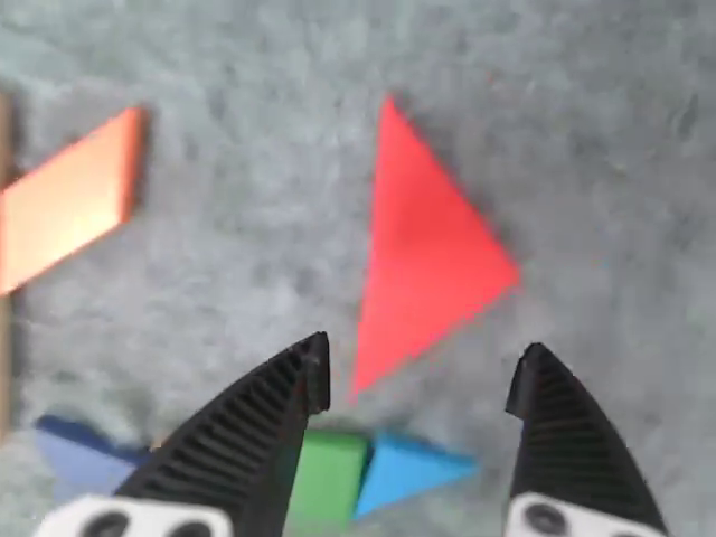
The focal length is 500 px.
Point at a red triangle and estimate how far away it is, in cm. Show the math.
Pixel: (432, 256)
Edges: (371, 244), (513, 259)
Span in the image = √((513 - 371)² + (259 - 244)²) = 143 px
Actual span ≈ 4.5 cm
Depth = focal length · actual span / span in the image = 500 · 4.5 / 143 = 15.7 cm
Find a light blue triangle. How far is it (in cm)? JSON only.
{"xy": [408, 468], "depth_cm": 17.8}
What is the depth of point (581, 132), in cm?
15.1
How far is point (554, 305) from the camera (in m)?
0.17
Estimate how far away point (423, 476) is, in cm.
17.9
